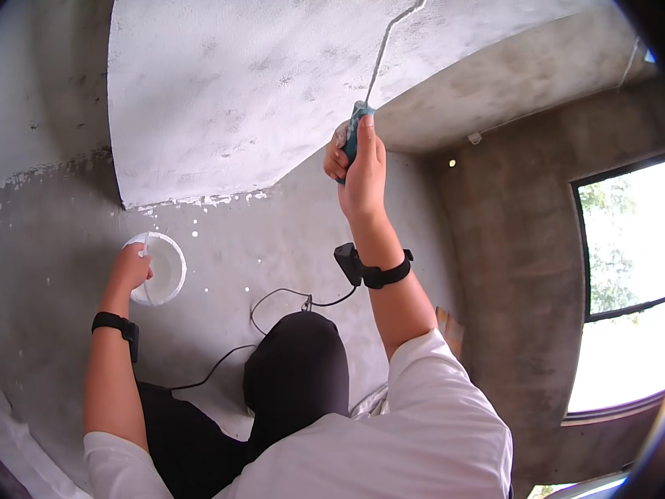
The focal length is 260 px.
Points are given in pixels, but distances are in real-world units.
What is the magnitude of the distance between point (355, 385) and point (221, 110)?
3.456 ft

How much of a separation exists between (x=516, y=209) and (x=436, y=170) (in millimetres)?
659

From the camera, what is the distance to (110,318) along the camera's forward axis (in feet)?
0.816

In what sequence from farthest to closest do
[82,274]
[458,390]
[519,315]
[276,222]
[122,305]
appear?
[519,315] > [276,222] > [82,274] > [122,305] > [458,390]

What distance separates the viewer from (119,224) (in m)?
0.526

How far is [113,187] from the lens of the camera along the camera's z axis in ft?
1.684

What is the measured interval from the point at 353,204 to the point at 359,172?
0.135ft

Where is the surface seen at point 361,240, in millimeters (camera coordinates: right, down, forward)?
(39, -12, 343)

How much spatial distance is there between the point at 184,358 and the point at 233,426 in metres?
0.267

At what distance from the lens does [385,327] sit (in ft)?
1.294

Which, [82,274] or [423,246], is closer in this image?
[82,274]

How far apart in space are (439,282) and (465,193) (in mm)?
642

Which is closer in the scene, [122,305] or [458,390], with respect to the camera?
[458,390]

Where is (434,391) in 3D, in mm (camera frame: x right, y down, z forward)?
(127, 170, 258)

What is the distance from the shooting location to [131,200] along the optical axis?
0.504m

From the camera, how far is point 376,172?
0.920ft

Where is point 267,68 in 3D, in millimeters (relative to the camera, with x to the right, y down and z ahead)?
(-83, -247, 276)

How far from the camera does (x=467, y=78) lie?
681mm

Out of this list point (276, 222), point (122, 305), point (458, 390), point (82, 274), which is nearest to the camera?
point (458, 390)

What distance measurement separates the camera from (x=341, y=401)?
43.9 cm

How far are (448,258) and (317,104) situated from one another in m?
1.560

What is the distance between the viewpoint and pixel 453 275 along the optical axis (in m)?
1.678
